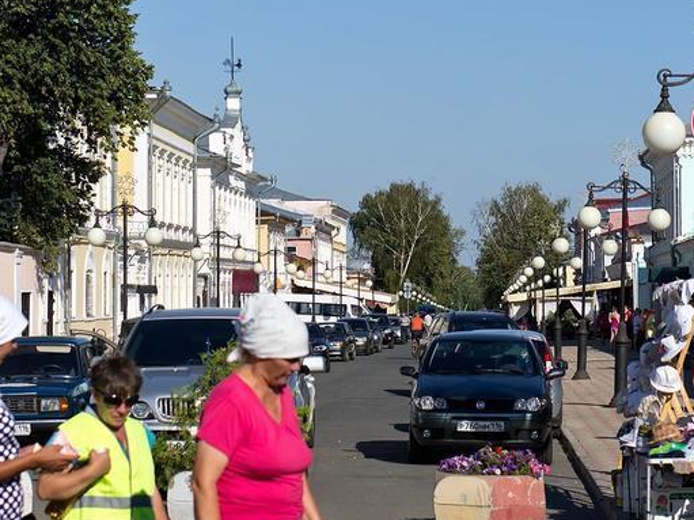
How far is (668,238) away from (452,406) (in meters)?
60.3

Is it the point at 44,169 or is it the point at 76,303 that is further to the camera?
the point at 76,303

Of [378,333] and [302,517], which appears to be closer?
[302,517]

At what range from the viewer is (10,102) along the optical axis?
45.6 meters

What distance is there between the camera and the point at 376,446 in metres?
22.8

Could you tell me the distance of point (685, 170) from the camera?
7435 centimetres

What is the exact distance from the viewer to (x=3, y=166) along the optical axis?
1960 inches

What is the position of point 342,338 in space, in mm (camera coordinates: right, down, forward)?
(-147, 2816, 60286)

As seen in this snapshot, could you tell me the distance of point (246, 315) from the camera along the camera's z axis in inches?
238

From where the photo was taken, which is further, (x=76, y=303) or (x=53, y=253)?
(x=76, y=303)

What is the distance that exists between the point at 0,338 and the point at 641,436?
8266 millimetres

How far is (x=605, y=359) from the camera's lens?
55.0 m

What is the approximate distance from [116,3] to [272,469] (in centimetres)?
4144

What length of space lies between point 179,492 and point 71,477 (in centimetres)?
739

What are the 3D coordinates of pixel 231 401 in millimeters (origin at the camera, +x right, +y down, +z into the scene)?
(-399, 487, 5821)

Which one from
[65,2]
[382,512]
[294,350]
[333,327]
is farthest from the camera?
[333,327]

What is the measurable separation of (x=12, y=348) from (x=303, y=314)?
2712 inches

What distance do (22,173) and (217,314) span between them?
1219 inches

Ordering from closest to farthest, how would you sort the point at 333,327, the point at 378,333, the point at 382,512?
the point at 382,512 → the point at 333,327 → the point at 378,333

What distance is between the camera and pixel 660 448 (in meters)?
13.1

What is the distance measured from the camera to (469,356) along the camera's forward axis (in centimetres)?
2149

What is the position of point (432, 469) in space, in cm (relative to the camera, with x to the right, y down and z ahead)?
(101, 246, 1989)

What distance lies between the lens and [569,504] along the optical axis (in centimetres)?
1612
